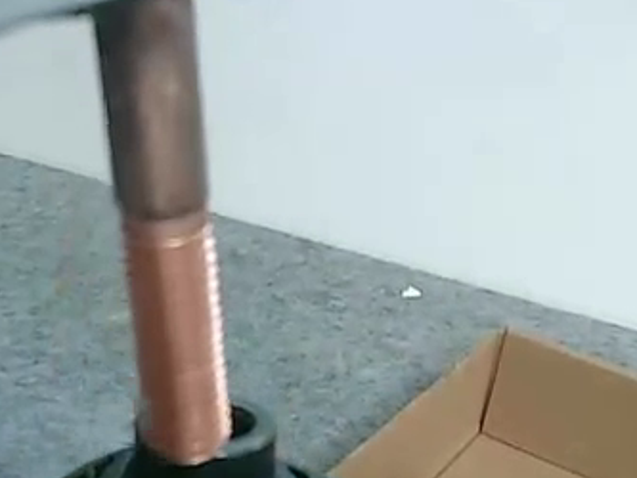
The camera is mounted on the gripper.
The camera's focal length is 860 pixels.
Work out how far the spot at pixel (92, 241) is from the camera's viewpoint. Give it in cm. Leave out the unit. -> 50.3
How far off is the spot at pixel (266, 383) from the spot at pixel (249, 52) in cm? Leave out the unit. -> 21.6
What depth would a depth sensor at the camera report for the spot at pixel (249, 52) in cm? Leave out the unit. -> 51.3
Depth estimate for the spot at pixel (98, 209), please. Give it in cm. Leave out the unit. -> 54.9
